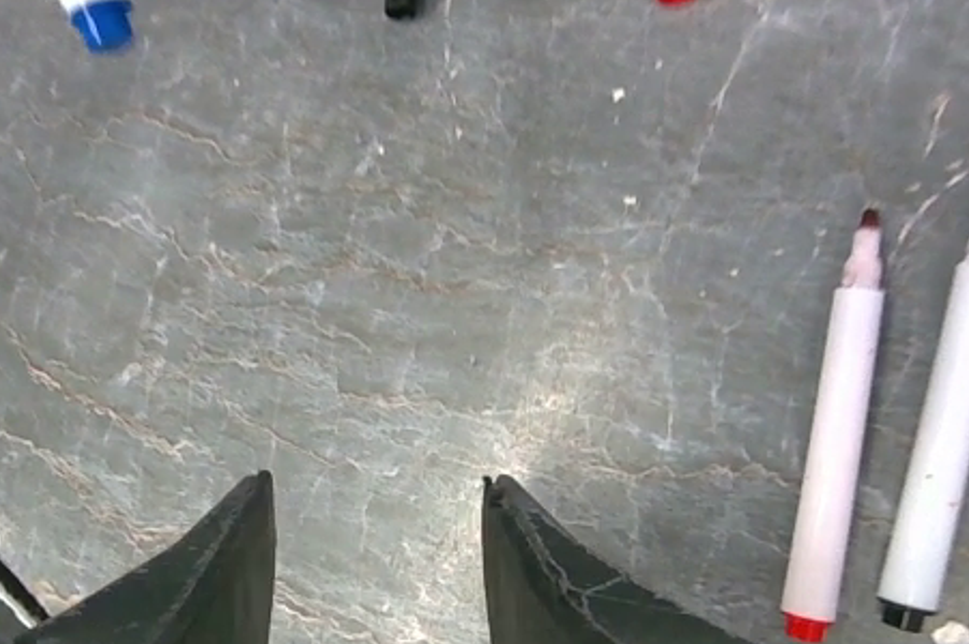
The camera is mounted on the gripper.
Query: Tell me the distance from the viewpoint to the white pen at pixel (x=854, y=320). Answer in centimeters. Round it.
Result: Maybe 16 cm.
